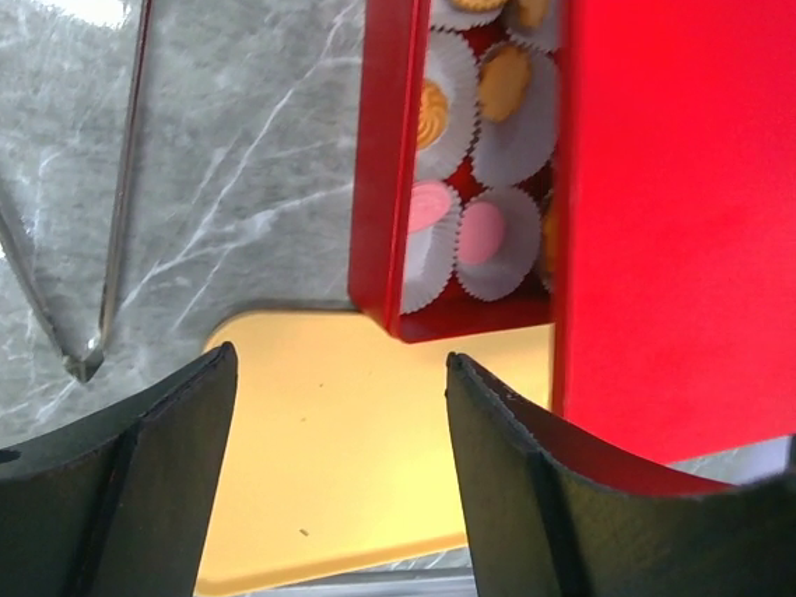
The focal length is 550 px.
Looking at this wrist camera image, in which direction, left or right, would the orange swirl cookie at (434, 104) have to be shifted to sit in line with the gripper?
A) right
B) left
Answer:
B
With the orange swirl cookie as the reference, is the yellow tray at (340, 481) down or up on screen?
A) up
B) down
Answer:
B
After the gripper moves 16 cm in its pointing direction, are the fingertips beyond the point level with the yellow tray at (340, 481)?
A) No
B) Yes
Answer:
B
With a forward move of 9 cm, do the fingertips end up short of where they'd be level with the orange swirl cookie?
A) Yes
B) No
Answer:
A
